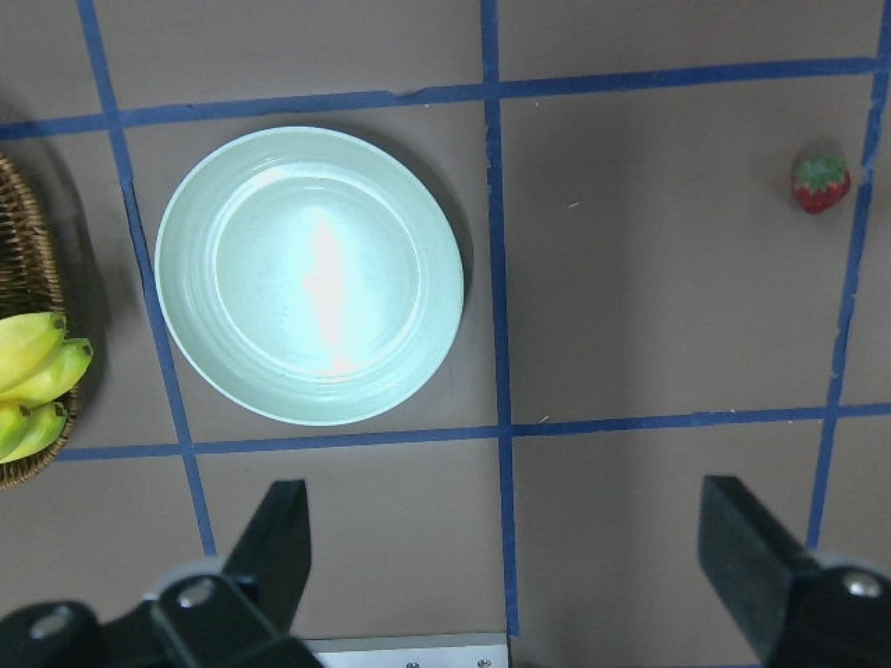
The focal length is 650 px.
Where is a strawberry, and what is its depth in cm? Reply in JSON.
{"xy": [822, 180], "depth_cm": 39.1}
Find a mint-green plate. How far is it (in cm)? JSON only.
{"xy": [308, 260], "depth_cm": 43.1}
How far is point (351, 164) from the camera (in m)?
0.401
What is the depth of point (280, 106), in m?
0.404
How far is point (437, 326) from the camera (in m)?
0.433
